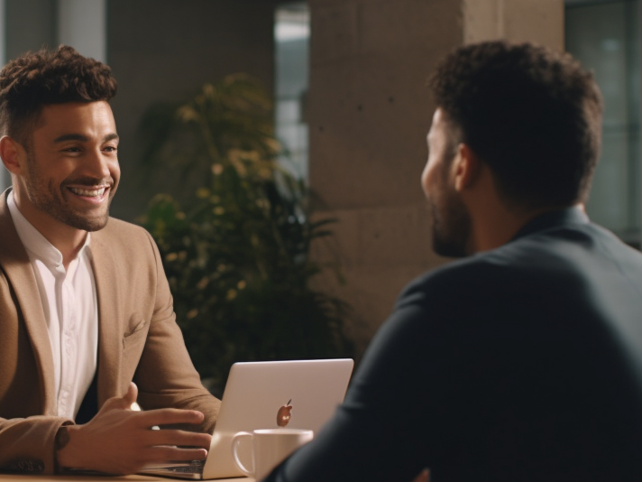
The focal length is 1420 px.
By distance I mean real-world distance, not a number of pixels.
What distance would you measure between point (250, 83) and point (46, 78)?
5261 mm

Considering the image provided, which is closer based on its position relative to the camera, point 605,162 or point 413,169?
point 413,169

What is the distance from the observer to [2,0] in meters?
8.26

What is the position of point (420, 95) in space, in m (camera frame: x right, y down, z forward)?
(0.28, -0.41, 4.06)

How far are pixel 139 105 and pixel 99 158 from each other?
529 cm

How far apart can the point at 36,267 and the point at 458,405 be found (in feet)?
4.75

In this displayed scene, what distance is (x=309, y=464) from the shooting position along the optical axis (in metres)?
1.50

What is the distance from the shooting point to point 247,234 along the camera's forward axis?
452 centimetres

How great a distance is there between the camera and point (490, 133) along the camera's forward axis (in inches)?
64.9

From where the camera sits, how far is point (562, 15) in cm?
417

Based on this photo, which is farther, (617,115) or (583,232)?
(617,115)

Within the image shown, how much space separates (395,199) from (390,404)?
268cm

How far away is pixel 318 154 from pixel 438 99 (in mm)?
2640

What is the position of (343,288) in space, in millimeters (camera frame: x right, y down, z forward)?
(69, 143, 4297)

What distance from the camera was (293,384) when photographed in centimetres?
216

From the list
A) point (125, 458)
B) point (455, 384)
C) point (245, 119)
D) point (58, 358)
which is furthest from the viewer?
point (245, 119)

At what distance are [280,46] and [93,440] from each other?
7.16 metres

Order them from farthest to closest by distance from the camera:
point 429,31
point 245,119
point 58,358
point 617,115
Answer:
point 617,115 > point 245,119 > point 429,31 > point 58,358

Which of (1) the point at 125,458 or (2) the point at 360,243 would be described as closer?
(1) the point at 125,458

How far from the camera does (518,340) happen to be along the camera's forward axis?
4.84ft

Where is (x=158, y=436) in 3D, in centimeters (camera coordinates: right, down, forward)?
(-24, 29, 212)

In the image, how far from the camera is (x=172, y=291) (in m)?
4.66

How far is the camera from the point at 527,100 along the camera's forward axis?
163cm
